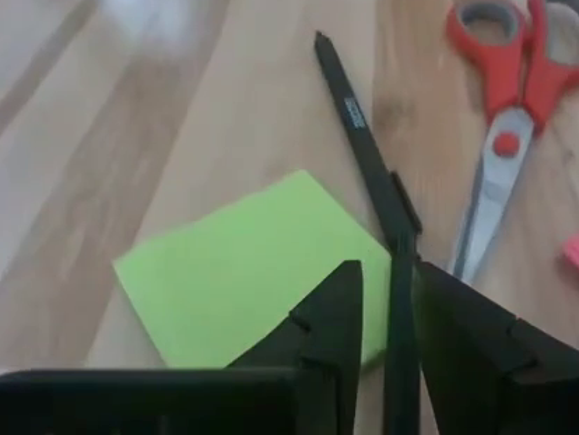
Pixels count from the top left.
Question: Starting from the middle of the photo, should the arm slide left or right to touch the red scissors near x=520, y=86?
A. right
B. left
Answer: A

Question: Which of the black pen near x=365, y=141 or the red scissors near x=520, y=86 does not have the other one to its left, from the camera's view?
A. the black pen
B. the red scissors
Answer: A

